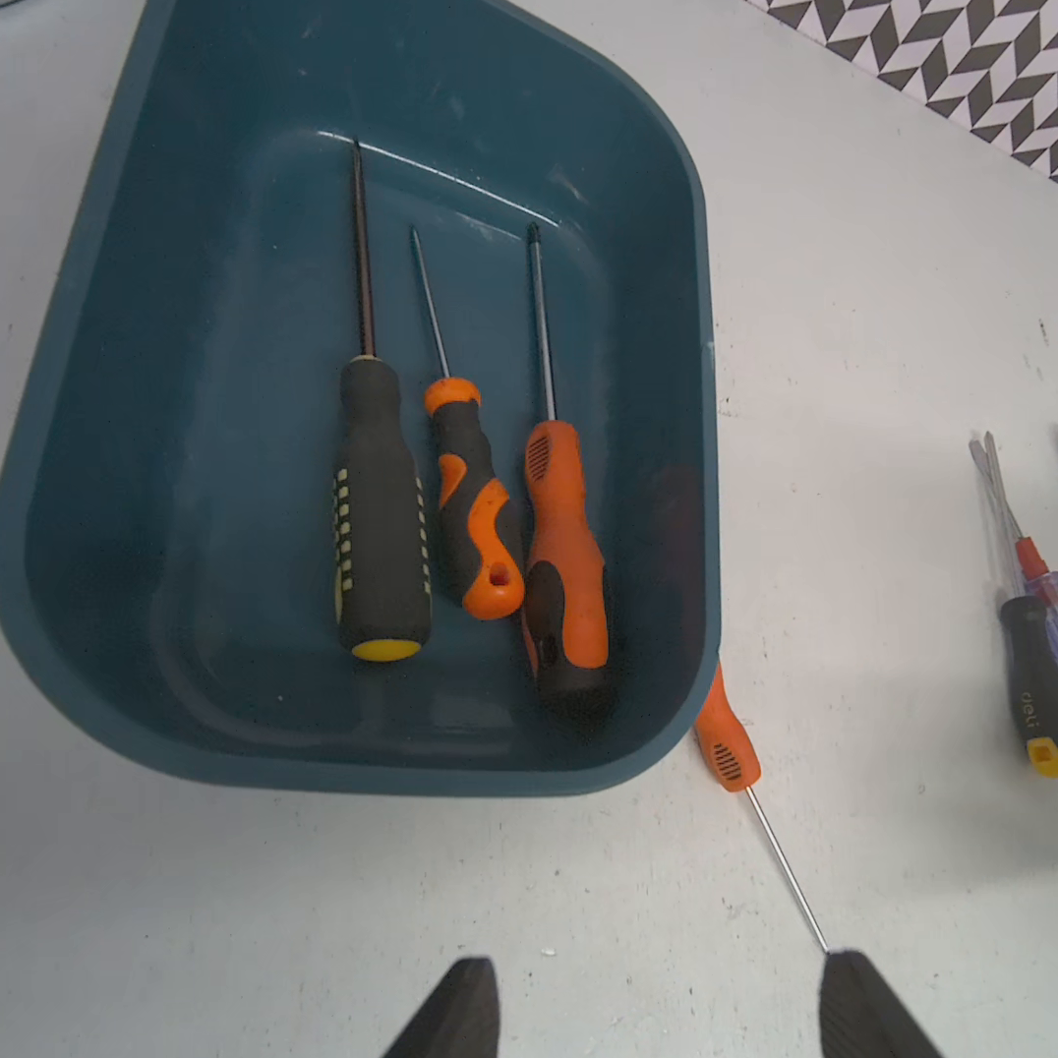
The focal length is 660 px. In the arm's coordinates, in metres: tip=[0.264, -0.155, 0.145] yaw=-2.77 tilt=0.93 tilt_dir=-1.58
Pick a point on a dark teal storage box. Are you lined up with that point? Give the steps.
Dark teal storage box: at (162, 588)
Where the gripper would land if lowered straight down: (430, 910)
Error right in the picture ≈ -0.087 m
Error up in the picture ≈ 0.082 m
Picture right, in the arm's axes = (cos(yaw), sin(yaw)) = (cos(-2.77), sin(-2.77)) = (-0.932, -0.363)
Picture up, in the arm's axes = (-sin(yaw), cos(yaw)) = (0.363, -0.932)
Move = error right × picture right + error up × picture up = -0.087 × (-0.932, -0.363) + 0.082 × (0.363, -0.932) = (0.111, -0.045) m
Target = tip + move = (0.264, -0.155) + (0.111, -0.045) = (0.375, -0.200) m
Distance to move = √(0.111² + (-0.045)²) = 0.120 m
Lined up (within 0.02 m)? 0.120 ≥ 0.02, so no
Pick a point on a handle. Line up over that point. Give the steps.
Handle: at (379, 486)
Where the gripper would land if lowered straight down: (430, 910)
Error right in the picture ≈ -0.034 m
Error up in the picture ≈ 0.115 m
Picture right, in the arm's axes = (cos(yaw), sin(yaw)) = (cos(-2.77), sin(-2.77)) = (-0.932, -0.363)
Picture up, in the arm's axes = (-sin(yaw), cos(yaw)) = (0.363, -0.932)
Move = error right × picture right + error up × picture up = -0.034 × (-0.932, -0.363) + 0.115 × (0.363, -0.932) = (0.073, -0.095) m
Target = tip + move = (0.264, -0.155) + (0.073, -0.095) = (0.337, -0.250) m
Distance to move = √(0.073² + (-0.095)²) = 0.120 m
Lined up already (within 0.02 m)? 0.120 ≥ 0.02, so no
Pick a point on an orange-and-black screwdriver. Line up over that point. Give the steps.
Orange-and-black screwdriver: at (562, 617)
Where the gripper would land if lowered straight down: (430, 910)
Error right in the picture ≈ 0.027 m
Error up in the picture ≈ 0.083 m
Picture right, in the arm's axes = (cos(yaw), sin(yaw)) = (cos(-2.77), sin(-2.77)) = (-0.932, -0.363)
Picture up, in the arm's axes = (-sin(yaw), cos(yaw)) = (0.363, -0.932)
Move = error right × picture right + error up × picture up = 0.027 × (-0.932, -0.363) + 0.083 × (0.363, -0.932) = (0.005, -0.087) m
Target = tip + move = (0.264, -0.155) + (0.005, -0.087) = (0.269, -0.242) m
Distance to move = √(0.005² + (-0.087)²) = 0.087 m
Lined up already (within 0.02 m)? 0.087 ≥ 0.02, so no
